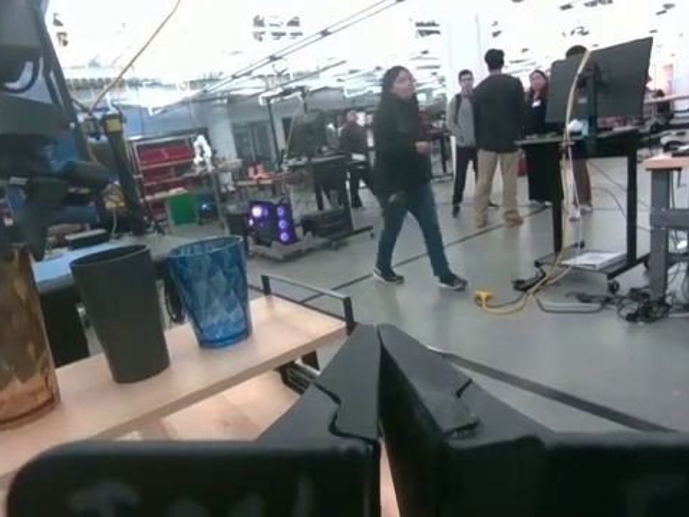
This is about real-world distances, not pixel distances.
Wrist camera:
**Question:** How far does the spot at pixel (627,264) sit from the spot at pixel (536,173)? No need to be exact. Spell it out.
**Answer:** ninety-seven centimetres

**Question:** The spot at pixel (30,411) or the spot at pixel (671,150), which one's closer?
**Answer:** the spot at pixel (30,411)

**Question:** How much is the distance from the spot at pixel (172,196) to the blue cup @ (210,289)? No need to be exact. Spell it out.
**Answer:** four hundred eighty-three centimetres

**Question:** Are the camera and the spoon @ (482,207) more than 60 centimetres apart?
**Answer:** can't see any spoon

